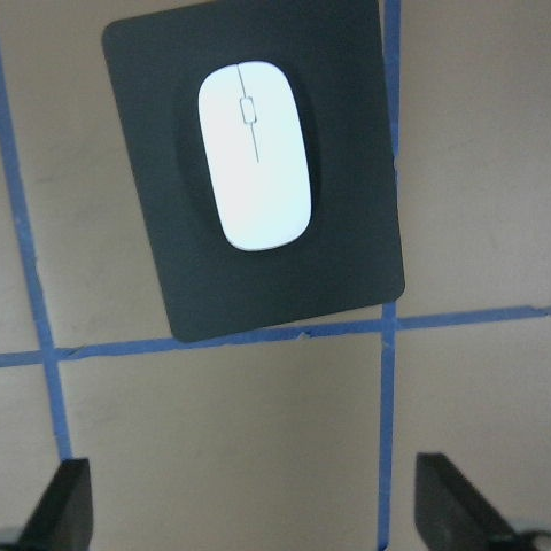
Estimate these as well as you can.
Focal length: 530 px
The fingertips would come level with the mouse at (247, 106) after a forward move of 20 centimetres.
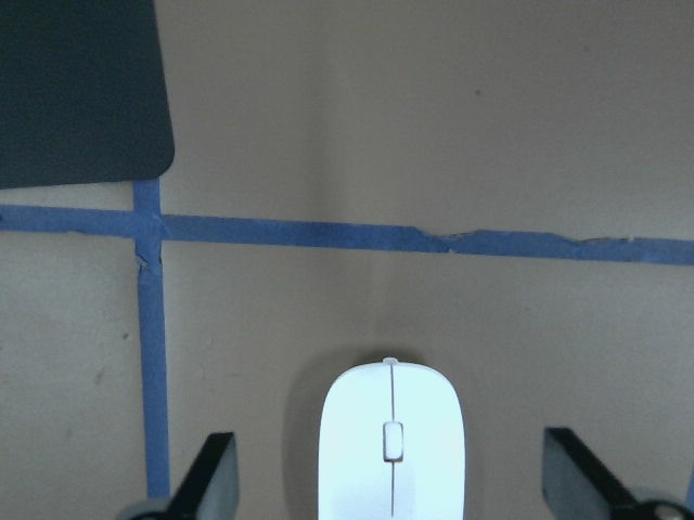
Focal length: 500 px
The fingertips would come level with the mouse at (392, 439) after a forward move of 3 centimetres.
